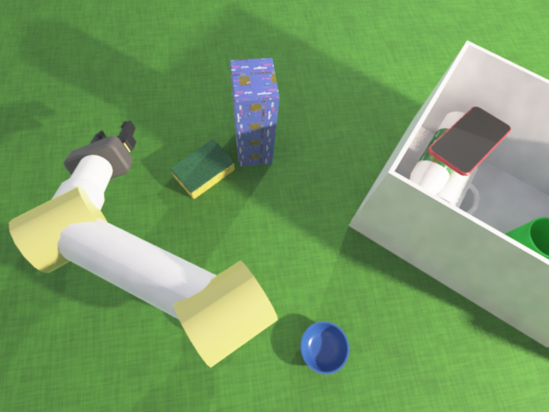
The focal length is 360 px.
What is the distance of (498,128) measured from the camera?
61.9 centimetres

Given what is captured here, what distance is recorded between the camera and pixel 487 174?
750mm

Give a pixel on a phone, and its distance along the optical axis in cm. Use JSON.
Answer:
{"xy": [469, 140], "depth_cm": 60.1}

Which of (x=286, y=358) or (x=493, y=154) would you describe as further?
(x=493, y=154)

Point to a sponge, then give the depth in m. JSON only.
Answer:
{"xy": [203, 168], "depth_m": 0.682}

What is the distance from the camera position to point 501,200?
72.9 cm

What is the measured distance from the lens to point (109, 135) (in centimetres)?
73.7

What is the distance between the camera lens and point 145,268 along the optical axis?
1.197 feet

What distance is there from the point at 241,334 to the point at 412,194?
30.7cm

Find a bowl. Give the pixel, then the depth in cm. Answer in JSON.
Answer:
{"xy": [325, 347], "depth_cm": 60.1}

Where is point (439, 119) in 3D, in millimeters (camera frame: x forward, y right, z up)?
(745, 343, 180)

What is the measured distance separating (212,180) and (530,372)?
65.3 centimetres

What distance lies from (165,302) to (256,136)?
361mm

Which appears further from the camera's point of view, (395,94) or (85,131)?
(395,94)

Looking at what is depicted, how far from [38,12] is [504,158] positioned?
1103 millimetres

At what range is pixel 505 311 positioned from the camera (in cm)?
60.7

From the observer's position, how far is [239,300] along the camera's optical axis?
337mm

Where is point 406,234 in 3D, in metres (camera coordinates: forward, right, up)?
(0.592, 0.219, -0.047)

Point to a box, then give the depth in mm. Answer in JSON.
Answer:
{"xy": [255, 109], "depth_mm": 564}

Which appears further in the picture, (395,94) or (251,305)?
(395,94)

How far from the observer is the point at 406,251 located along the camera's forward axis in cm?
63.8
